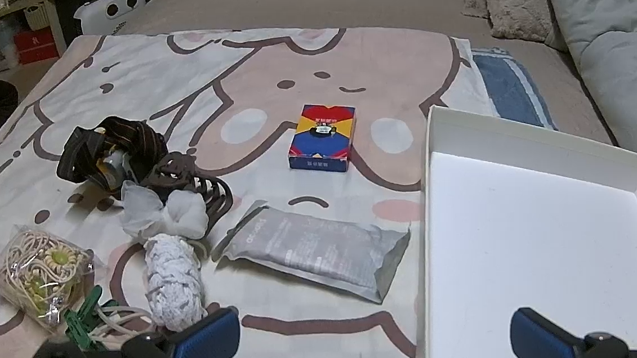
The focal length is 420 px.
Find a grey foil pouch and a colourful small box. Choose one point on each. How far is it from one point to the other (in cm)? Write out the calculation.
Grey foil pouch: pixel (313, 247), depth ~ 32.4 cm
Colourful small box: pixel (323, 137), depth ~ 42.5 cm
Offset in the image plane ~ 10.3 cm
Depth offset = 42.5 - 32.4 = 10.1 cm
Distance = sqrt(offset in the image plane**2 + depth offset**2) = sqrt(10.3**2 + 10.1**2) = 14.4 cm
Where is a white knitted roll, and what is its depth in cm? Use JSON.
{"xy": [173, 274], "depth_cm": 27.0}
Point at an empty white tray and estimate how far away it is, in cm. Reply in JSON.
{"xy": [539, 233], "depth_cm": 36.0}
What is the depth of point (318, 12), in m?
0.728
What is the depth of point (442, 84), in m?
0.513
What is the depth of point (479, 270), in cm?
32.3
